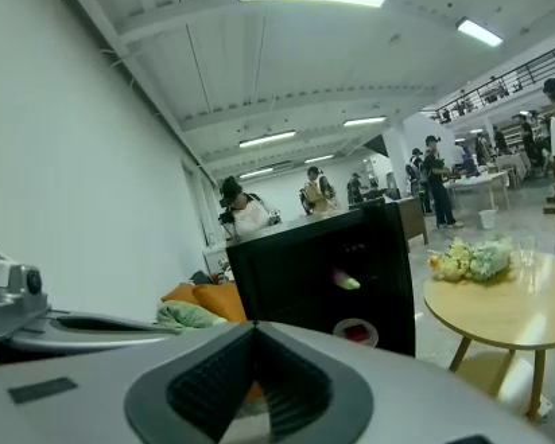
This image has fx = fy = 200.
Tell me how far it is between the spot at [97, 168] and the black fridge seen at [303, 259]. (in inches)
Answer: 53.7 inches
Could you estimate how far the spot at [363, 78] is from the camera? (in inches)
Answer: 118.7 inches
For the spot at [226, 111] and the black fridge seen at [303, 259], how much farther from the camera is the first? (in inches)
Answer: 98.2 inches
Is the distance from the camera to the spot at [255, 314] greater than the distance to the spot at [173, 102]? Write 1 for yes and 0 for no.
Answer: 0
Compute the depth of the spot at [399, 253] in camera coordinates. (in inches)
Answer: 17.6 inches
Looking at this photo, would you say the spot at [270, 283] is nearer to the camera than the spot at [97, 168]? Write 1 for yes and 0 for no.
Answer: 1
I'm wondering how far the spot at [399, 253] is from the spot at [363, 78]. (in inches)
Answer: 150.4 inches
